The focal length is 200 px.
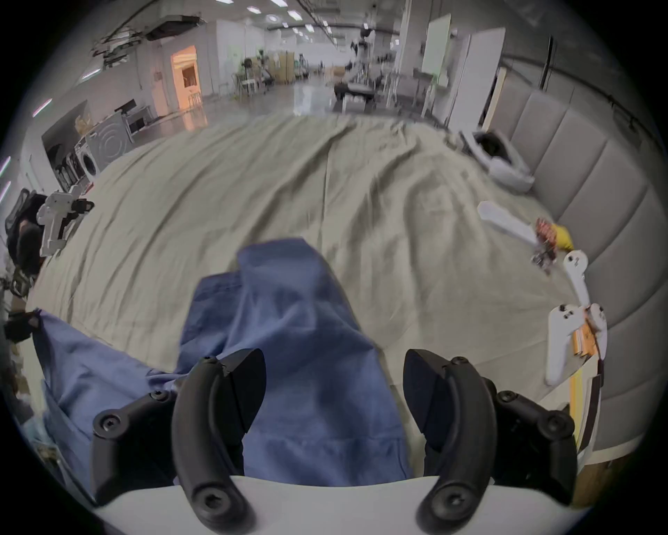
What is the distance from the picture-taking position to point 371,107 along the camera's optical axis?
2.45 m

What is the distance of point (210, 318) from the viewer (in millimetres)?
156

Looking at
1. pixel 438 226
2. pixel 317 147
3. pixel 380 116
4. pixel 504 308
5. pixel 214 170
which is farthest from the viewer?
pixel 380 116

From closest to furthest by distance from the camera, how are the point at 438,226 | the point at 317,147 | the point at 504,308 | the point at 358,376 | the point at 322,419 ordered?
the point at 322,419 → the point at 358,376 → the point at 504,308 → the point at 438,226 → the point at 317,147

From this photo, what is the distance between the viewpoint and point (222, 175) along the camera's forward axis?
0.978ft

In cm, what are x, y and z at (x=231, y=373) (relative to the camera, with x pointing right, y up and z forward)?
(-4.5, -4.6, 7.1)

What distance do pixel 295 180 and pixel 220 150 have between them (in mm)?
265

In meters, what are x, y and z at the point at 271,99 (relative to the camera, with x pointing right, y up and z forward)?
(-1.321, 3.550, 3.028)

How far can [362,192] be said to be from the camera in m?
0.27

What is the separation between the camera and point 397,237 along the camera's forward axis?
229 millimetres

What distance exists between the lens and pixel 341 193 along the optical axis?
0.27m

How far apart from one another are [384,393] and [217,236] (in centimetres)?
24.5

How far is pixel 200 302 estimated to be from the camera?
0.534 ft

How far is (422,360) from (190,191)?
39.5 centimetres

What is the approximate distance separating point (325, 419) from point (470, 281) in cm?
21.0

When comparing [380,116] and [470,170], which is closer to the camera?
[470,170]

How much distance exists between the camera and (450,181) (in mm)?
321

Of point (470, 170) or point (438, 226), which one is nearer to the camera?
point (438, 226)

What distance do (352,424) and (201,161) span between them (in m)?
0.52

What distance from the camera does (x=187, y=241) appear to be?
211mm

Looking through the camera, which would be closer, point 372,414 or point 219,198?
point 372,414

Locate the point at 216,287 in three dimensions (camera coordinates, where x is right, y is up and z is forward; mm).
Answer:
(-115, -19, 172)

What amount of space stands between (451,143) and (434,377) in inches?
26.22
